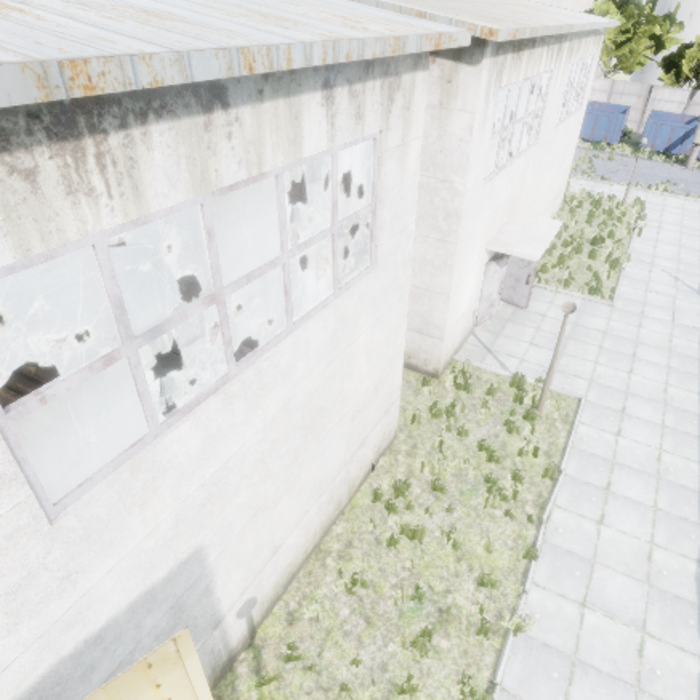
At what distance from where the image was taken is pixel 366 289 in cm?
817

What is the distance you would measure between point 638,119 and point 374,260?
4530cm

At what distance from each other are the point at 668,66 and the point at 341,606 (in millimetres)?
48929

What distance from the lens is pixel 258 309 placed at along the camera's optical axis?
39.6 feet

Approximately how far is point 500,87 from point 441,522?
9414 mm

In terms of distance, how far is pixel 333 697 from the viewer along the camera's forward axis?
753cm

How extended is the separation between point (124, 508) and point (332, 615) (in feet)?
16.0

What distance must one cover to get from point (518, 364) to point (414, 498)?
6016 mm

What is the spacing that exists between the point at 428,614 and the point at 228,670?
10.8 feet

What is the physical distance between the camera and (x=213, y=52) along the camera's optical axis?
3850 millimetres

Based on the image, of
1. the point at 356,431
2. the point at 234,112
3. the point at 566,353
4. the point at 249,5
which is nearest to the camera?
the point at 234,112

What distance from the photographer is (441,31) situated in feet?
23.3

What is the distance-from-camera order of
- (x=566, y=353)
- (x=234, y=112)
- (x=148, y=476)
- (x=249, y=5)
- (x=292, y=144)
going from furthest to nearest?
1. (x=566, y=353)
2. (x=249, y=5)
3. (x=292, y=144)
4. (x=148, y=476)
5. (x=234, y=112)

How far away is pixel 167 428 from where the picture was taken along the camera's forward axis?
17.3ft

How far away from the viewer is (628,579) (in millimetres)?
8905

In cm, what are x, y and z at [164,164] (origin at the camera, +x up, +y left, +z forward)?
(145, 143, 427)

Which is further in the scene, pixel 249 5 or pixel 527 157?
pixel 527 157

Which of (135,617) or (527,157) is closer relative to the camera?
(135,617)

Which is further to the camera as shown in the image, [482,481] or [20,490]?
[482,481]

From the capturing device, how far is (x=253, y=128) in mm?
5004

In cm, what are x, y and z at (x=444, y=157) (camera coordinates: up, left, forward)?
(407, -206, 1093)

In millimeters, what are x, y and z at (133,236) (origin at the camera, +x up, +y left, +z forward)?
(2684, 5078, 13035)

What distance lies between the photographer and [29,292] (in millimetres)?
16992
